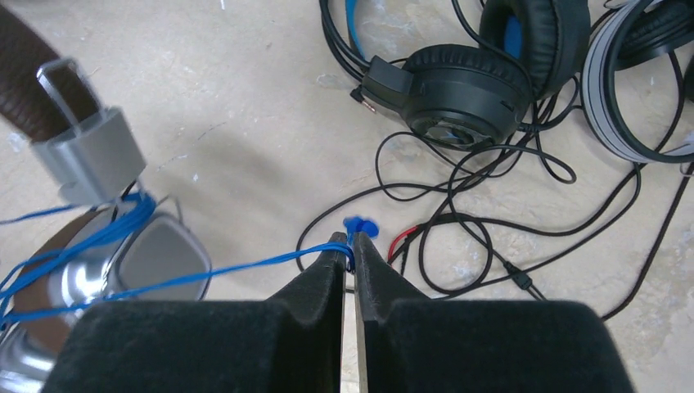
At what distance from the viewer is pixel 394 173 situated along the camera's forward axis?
34.4 centimetres

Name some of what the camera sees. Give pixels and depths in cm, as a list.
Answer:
- silver ear cup (155,258): 16.0 cm
- black-and-white headset (602,105): 30.4 cm

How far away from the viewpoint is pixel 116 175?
13.3cm

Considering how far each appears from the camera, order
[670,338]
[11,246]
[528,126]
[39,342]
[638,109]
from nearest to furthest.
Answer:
[39,342] < [528,126] < [11,246] < [638,109] < [670,338]

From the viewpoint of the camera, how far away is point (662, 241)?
38.0 centimetres

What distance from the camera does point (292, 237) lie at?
33.8 cm

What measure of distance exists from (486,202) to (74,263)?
327 mm

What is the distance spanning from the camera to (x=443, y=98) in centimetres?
25.4

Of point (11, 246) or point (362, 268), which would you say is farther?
point (11, 246)

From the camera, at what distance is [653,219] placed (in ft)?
1.235

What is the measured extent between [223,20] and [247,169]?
5.27 inches

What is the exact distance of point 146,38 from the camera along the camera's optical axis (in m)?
0.309

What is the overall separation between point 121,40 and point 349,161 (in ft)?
0.741

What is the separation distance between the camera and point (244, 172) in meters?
0.328

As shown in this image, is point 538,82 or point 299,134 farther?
point 299,134

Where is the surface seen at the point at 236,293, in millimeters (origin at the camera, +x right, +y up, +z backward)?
(-112, -87, -337)

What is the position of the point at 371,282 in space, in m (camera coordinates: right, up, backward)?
(0.004, -0.020, -0.091)

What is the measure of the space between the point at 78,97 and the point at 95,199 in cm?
3.6
